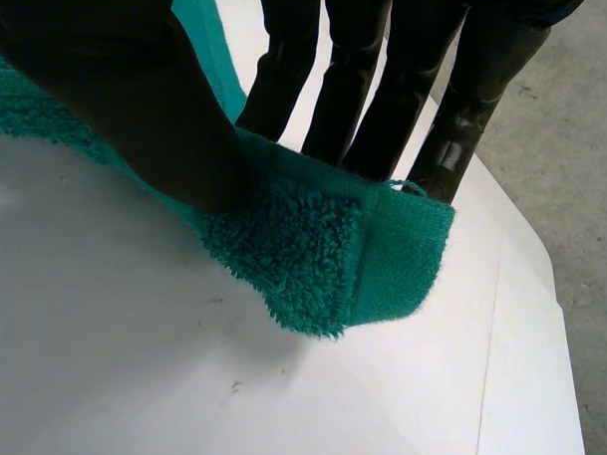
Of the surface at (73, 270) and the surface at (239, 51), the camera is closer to the surface at (73, 270).
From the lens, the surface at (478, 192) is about 51 cm away.
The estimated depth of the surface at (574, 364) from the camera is 70 cm.
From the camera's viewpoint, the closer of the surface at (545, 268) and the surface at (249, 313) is the surface at (249, 313).
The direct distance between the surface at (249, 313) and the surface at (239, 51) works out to 20 cm.
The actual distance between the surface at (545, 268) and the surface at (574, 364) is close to 27 cm.
